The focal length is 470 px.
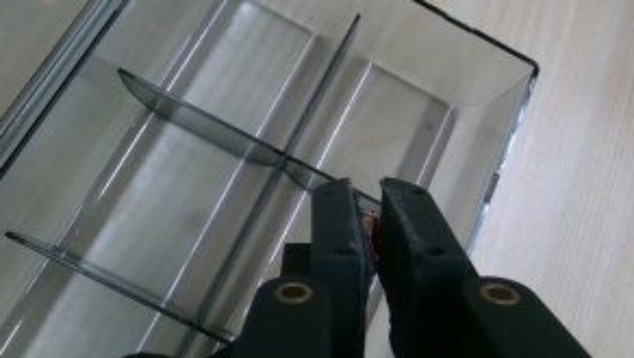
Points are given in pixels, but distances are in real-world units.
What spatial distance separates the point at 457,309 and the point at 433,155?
12.0 centimetres

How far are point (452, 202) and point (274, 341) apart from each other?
13.1 centimetres

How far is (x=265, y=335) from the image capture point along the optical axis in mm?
63

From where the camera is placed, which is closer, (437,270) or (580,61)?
(437,270)

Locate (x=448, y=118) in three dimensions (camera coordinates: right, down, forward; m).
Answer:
(0.054, -0.025, 0.193)

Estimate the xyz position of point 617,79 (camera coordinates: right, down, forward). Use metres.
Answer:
(0.138, -0.046, 0.214)

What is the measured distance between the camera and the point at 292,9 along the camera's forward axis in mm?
189

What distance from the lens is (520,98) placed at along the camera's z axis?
15.1 cm

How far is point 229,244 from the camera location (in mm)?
167

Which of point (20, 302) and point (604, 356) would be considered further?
point (604, 356)

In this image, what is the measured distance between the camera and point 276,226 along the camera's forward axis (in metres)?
0.17

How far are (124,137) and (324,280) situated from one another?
0.12 metres

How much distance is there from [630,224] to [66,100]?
0.750 ft

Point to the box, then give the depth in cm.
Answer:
[192, 198], 16.9 cm

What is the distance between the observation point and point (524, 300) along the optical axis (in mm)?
70

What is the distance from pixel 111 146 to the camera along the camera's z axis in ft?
0.55

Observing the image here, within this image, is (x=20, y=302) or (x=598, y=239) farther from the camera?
(x=598, y=239)

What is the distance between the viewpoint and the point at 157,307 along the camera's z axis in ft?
0.50
